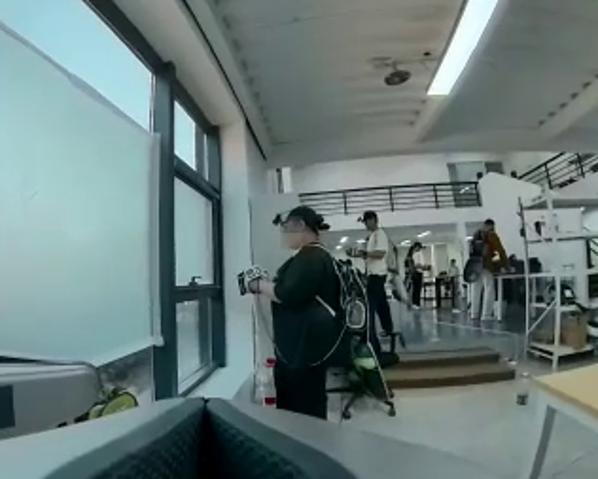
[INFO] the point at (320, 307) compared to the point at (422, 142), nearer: the point at (320, 307)
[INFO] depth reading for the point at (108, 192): 1.1 m
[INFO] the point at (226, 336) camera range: 2.2 m
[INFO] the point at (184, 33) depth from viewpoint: 1.4 m
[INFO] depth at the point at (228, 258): 2.3 m
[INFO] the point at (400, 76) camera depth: 2.0 m
